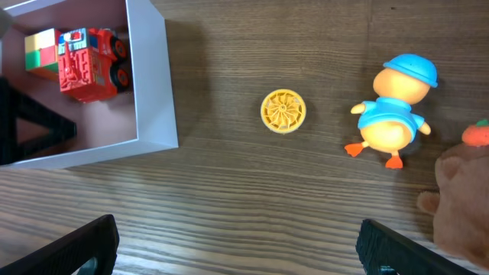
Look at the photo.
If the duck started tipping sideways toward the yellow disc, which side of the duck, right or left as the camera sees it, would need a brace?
Left
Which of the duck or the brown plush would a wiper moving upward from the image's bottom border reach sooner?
The brown plush
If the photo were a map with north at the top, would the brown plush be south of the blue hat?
Yes
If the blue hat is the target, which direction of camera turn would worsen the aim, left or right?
Left
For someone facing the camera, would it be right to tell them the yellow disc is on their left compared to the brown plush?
No
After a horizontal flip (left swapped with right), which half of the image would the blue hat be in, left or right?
Left
